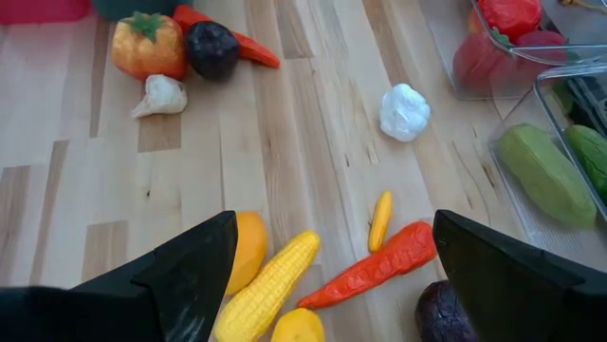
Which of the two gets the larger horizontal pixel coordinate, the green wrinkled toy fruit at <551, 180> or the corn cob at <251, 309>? the green wrinkled toy fruit
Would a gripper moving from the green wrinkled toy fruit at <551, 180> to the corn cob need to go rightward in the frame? no
